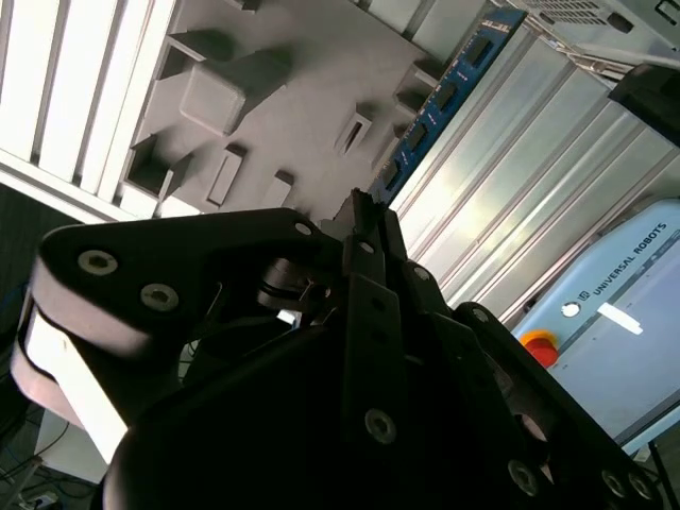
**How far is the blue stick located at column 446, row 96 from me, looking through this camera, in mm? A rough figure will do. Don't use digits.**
One hundred forty-three millimetres

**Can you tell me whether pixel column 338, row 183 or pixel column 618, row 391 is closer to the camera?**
Pixel column 338, row 183

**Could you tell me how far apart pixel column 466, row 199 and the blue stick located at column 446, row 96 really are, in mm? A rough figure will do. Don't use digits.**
Two hundred forty-five millimetres

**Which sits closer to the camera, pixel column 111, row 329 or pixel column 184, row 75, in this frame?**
Pixel column 111, row 329

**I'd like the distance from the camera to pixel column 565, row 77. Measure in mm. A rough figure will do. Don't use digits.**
Three hundred nineteen millimetres

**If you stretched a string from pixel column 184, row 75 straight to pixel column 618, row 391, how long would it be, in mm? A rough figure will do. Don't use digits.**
Five hundred twenty-eight millimetres

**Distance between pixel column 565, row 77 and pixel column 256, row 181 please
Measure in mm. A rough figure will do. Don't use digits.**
Two hundred sixty-three millimetres

